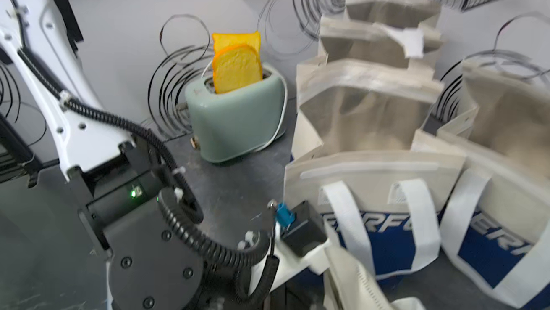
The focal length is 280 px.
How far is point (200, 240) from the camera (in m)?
0.177
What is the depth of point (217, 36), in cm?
62.3
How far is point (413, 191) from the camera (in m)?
0.304
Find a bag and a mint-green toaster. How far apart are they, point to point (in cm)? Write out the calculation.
Bag: at (548, 218), depth ≈ 29.1 cm
Mint-green toaster: at (237, 120), depth ≈ 62.9 cm
Difference across the image ≈ 38.3 cm
Depth difference = 62.9 - 29.1 = 33.8 cm
Distance = √(difference across the image² + depth difference²) = √(38.3² + 33.8²) = 51.1 cm
